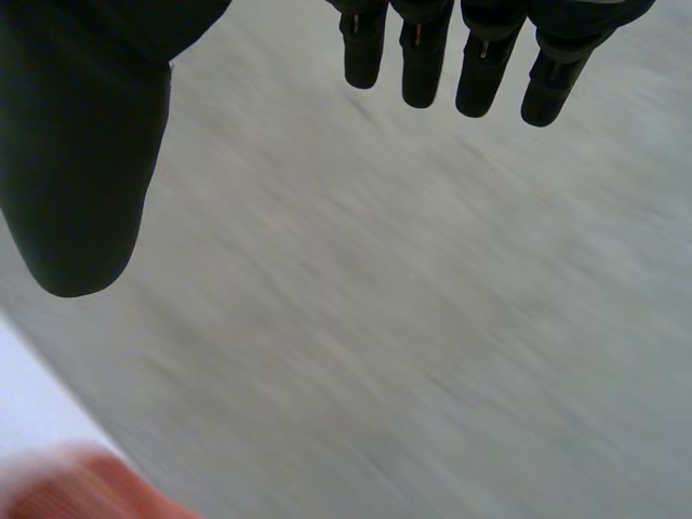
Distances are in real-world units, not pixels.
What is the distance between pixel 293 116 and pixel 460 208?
278 mm

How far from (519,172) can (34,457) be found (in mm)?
709

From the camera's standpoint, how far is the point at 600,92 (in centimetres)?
65.9

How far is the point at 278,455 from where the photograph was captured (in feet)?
1.929

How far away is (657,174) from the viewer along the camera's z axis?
65.9 cm

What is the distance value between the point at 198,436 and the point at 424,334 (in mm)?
344

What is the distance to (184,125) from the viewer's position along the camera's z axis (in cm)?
60.3

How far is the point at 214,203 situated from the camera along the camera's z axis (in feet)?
1.971

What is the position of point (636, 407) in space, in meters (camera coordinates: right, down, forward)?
(0.441, 0.227, 0.633)

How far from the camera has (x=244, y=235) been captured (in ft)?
1.974

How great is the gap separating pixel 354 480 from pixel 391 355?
0.182 meters

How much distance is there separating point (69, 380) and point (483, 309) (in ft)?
1.922

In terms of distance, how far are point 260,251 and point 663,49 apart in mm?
709

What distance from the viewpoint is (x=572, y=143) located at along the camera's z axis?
650 millimetres

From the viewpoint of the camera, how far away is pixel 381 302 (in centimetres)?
61.2

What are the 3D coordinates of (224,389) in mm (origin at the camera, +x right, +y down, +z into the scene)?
(-163, 185, 587)

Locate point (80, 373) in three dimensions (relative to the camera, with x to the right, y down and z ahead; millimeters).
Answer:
(-355, 160, 573)

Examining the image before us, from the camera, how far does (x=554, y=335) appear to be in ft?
2.067
